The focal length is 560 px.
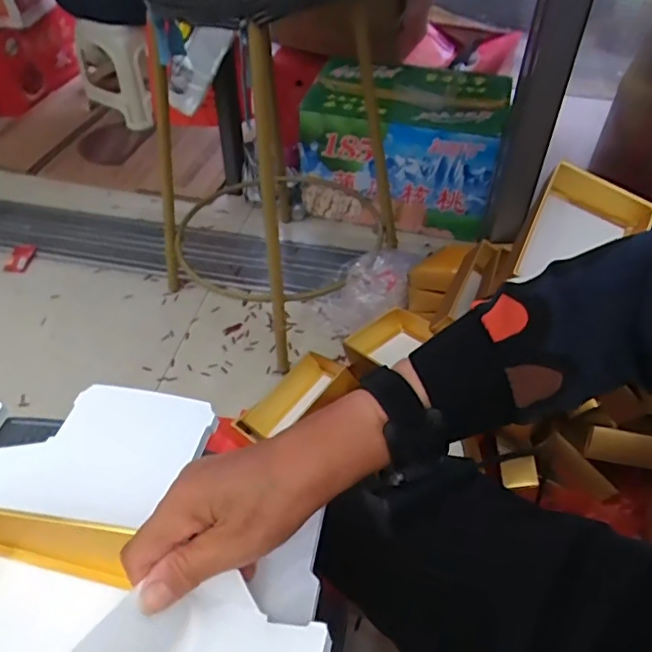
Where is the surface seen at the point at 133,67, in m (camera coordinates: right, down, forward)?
(-0.566, -0.760, 1.659)

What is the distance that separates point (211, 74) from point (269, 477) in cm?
114.1

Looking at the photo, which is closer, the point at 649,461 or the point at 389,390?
the point at 389,390

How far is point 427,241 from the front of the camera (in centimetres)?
140.6

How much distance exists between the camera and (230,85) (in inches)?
48.74

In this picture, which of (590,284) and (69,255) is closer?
(590,284)

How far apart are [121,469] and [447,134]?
3.330ft

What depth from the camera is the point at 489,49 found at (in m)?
1.694

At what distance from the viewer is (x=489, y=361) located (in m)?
0.322

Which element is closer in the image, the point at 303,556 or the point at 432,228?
the point at 303,556

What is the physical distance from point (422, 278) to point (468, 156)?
0.374 meters

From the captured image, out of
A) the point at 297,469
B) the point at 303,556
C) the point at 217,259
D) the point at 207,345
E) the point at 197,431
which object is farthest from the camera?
the point at 217,259

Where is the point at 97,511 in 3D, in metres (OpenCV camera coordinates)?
(-0.167, 0.136, 0.413)

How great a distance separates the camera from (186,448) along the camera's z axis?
0.449 metres

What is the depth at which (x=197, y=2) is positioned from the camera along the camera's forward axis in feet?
2.488

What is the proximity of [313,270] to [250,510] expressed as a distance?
100.9 cm

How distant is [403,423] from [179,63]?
3.695ft

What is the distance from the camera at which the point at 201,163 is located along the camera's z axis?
154.3 cm

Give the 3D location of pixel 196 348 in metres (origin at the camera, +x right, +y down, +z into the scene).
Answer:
(-0.262, 0.045, 1.141)

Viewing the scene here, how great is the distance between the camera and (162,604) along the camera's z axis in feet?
1.040

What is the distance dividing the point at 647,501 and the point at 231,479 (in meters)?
0.738

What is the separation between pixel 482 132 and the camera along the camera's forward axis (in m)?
1.199

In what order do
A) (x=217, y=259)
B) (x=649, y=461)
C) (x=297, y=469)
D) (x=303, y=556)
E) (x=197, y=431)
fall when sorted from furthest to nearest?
1. (x=217, y=259)
2. (x=649, y=461)
3. (x=197, y=431)
4. (x=303, y=556)
5. (x=297, y=469)
